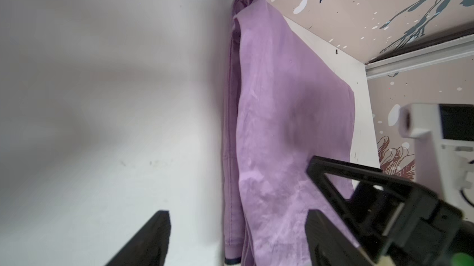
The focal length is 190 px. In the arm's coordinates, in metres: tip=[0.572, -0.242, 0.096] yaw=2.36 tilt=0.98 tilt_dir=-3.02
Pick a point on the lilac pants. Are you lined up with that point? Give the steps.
Lilac pants: at (278, 107)
Spot straight below the gripper: (175, 196)
Gap right in the picture ≈ 0.099 m
Gap up in the picture ≈ 0.081 m
Picture right, in the arm's axes = (cos(yaw), sin(yaw)) = (cos(2.36), sin(2.36)) = (-0.710, 0.704)
Picture up, in the arm's axes = (-sin(yaw), cos(yaw)) = (-0.704, -0.710)
Move = gap right * picture right + gap up * picture up = 0.099 * (-0.710, 0.704) + 0.081 * (-0.704, -0.710) = (-0.127, 0.012) m
New position = tip + move = (0.572, -0.242) + (-0.127, 0.012) = (0.445, -0.230) m
Distance to move = sqrt((-0.127)^2 + 0.012^2) = 0.128 m
Lined up (within 0.02 m)? 0.128 >= 0.02, so no
